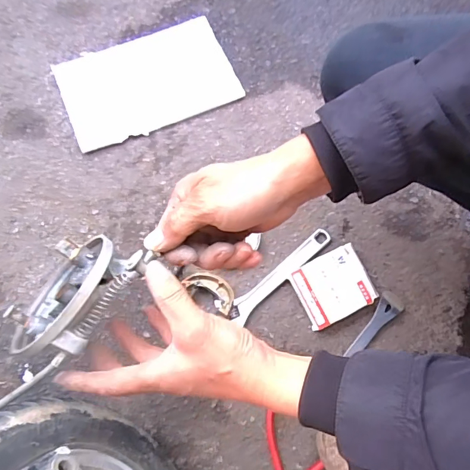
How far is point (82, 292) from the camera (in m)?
0.335
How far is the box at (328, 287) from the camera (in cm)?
60.2
